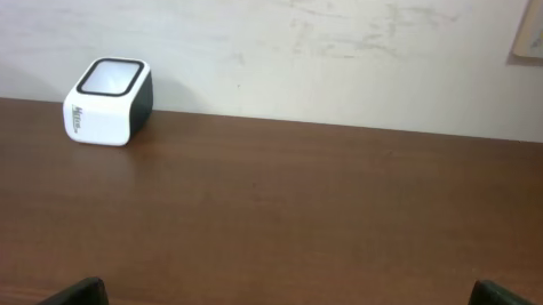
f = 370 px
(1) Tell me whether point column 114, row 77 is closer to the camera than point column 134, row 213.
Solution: no
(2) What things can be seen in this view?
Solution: A small white and black device, a brown wooden surface, a pale wall, part of a wall fixture, and dark gripper tips
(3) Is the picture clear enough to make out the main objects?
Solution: Yes, the main objects are easy to make out, though the image is a little soft and the fine print is hard to read.
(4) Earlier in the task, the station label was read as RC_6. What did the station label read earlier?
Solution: RC_6
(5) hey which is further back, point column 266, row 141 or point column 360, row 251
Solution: point column 266, row 141
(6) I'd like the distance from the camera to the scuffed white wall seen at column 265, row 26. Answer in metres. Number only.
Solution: 0.570
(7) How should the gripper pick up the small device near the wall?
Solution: Grip it gently by its opposite sides and avoid pressing on its top panel.
